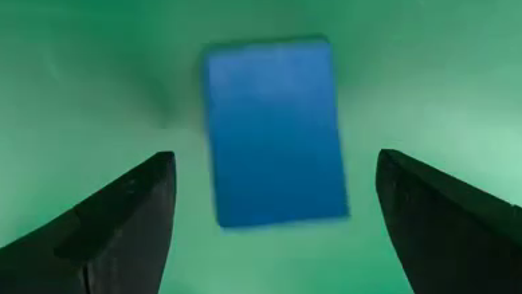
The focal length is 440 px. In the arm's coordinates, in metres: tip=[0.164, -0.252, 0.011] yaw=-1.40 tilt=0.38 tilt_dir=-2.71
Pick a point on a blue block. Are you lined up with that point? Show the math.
Blue block: pixel (274, 130)
Where the gripper would land: (274, 171)
Error right in the picture ≈ -0.002 m
Error up in the picture ≈ 0.018 m
Picture right, in the arm's axes = (cos(yaw), sin(yaw)) = (cos(-1.40), sin(-1.40)) = (0.170, -0.985)
Picture up, in the arm's axes = (-sin(yaw), cos(yaw)) = (0.985, 0.170)
Move = error right × picture right + error up × picture up = -0.002 × (0.170, -0.985) + 0.018 × (0.985, 0.170) = (0.017, 0.005) m
Target = tip + move = (0.164, -0.252) + (0.017, 0.005) = (0.181, -0.247) m
Length of the move = √(0.017² + 0.005²) = 0.018 m
Lined up (within 0.02 m)? 0.018 < 0.02, so yes
